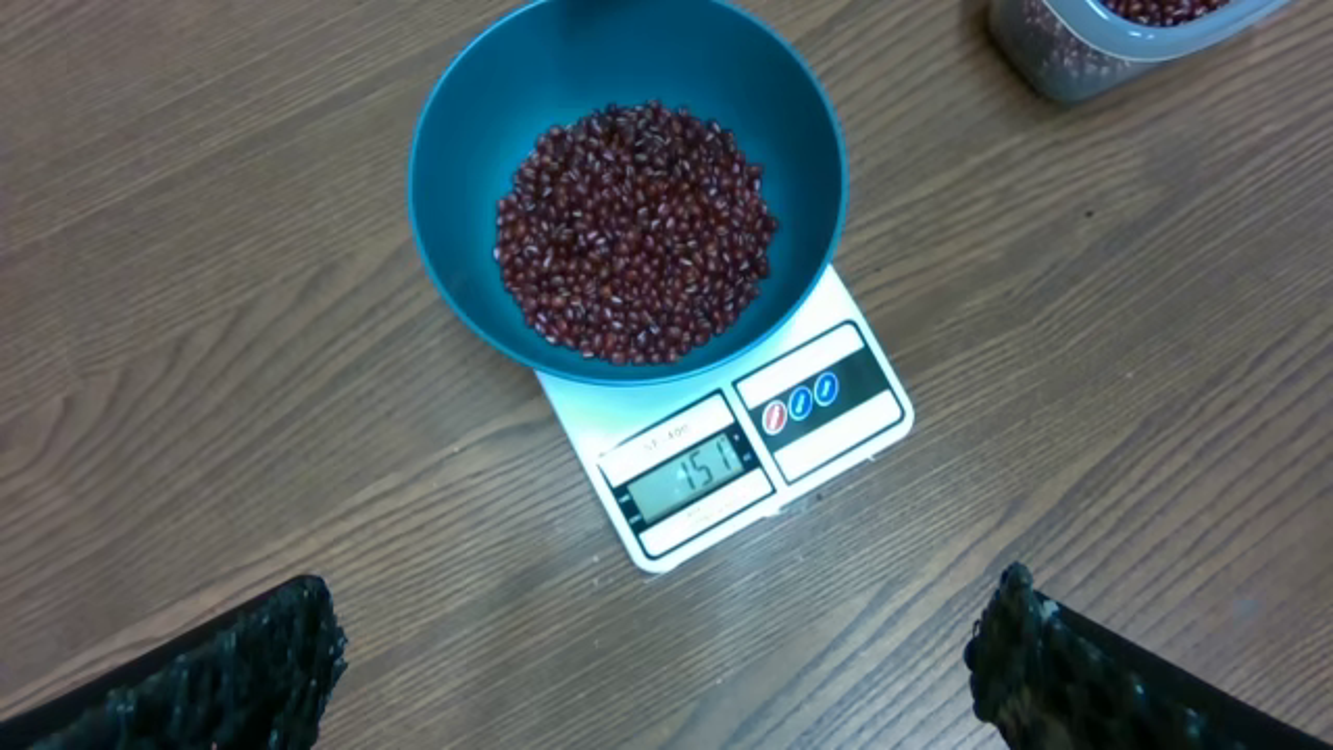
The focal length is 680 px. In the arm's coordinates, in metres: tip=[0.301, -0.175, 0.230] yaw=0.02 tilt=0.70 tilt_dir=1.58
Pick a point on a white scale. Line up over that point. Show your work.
White scale: at (711, 446)
Where the gripper would land: (660, 565)
Offset right in the image ≈ 0.023 m
Offset up in the image ≈ 0.055 m
Image right, in the arm's axes = (cos(yaw), sin(yaw)) = (cos(0.02), sin(0.02)) = (1.000, 0.020)
Image up, in the arm's axes = (-sin(yaw), cos(yaw)) = (-0.020, 1.000)
Move = offset right · image right + offset up · image up = 0.023 · (1.000, 0.020) + 0.055 · (-0.020, 1.000) = (0.022, 0.055) m
Target = tip + move = (0.301, -0.175) + (0.022, 0.055) = (0.323, -0.120) m
Distance to move = √(0.022² + 0.055²) = 0.059 m
Lined up already (within 0.02 m)? 0.059 ≥ 0.02, so no
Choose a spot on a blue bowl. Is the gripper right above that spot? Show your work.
Blue bowl: at (575, 55)
Where the gripper would land: (660, 565)
Offset right in the image ≈ -0.041 m
Offset up in the image ≈ 0.220 m
Image right, in the arm's axes = (cos(yaw), sin(yaw)) = (cos(0.02), sin(0.02)) = (1.000, 0.020)
Image up, in the arm's axes = (-sin(yaw), cos(yaw)) = (-0.020, 1.000)
Move = offset right · image right + offset up · image up = -0.041 · (1.000, 0.020) + 0.220 · (-0.020, 1.000) = (-0.045, 0.219) m
Target = tip + move = (0.301, -0.175) + (-0.045, 0.219) = (0.256, 0.044) m
Distance to move = √((-0.045)² + 0.219²) = 0.224 m
Lined up (within 0.02 m)? 0.224 ≥ 0.02, so no
